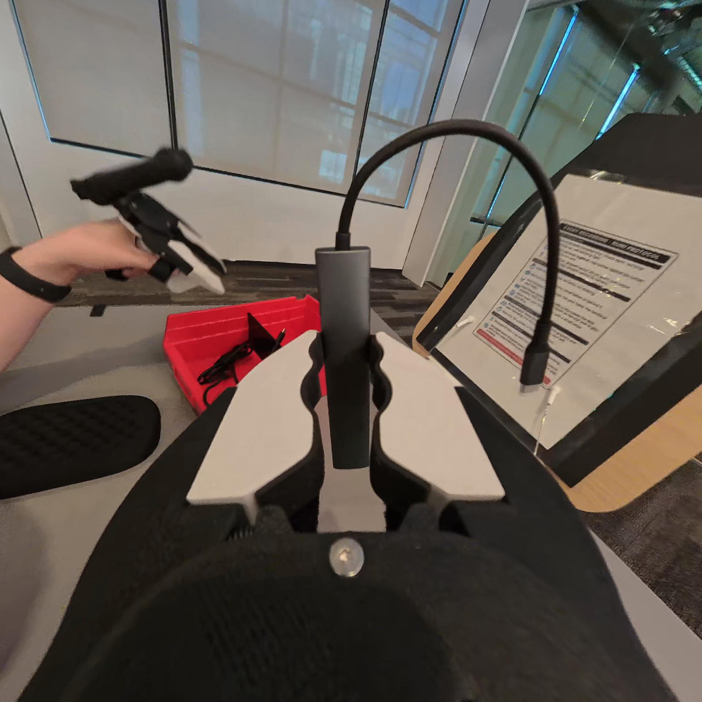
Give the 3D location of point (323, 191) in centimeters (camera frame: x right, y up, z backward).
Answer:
(-26.9, 155.6, -287.1)

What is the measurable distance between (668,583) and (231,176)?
3.488 meters

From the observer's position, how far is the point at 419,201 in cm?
334.9

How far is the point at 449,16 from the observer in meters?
2.539

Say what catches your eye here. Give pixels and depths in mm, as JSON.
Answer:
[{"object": "grey hub", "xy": [343, 342], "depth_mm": 127}, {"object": "framed instruction sheet", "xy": [569, 304], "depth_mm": 352}]

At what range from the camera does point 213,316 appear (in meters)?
0.532

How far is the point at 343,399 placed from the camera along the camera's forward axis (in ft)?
0.455

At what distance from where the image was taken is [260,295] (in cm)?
239.6

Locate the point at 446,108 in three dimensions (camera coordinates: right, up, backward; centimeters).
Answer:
(93.2, 237.7, -288.2)

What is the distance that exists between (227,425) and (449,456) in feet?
0.193

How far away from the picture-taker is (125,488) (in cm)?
35.1

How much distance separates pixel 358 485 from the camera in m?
0.420

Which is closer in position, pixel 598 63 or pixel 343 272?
pixel 343 272

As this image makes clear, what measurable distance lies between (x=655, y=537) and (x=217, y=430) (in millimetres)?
2050

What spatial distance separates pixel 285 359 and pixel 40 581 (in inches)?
14.71

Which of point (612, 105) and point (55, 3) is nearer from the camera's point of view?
point (55, 3)

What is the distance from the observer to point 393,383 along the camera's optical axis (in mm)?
96

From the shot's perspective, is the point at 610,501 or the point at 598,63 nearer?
the point at 610,501
